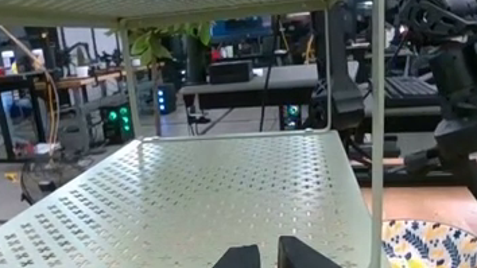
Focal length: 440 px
Query: What's the remaining forward stroke to the perforated stand at (177, 185)? No need to be exact.
Result: 21 centimeters
Query: I need to center on the perforated stand at (177, 185). Shift left or right?
Result: left
